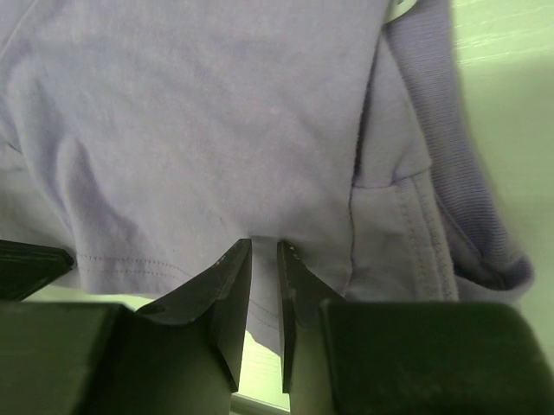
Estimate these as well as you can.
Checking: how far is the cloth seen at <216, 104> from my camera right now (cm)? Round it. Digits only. 13
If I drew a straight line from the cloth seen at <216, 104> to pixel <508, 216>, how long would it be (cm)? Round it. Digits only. 11
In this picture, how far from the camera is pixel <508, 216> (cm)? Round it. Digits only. 11
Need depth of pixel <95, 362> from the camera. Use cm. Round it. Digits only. 3
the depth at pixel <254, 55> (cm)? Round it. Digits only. 11
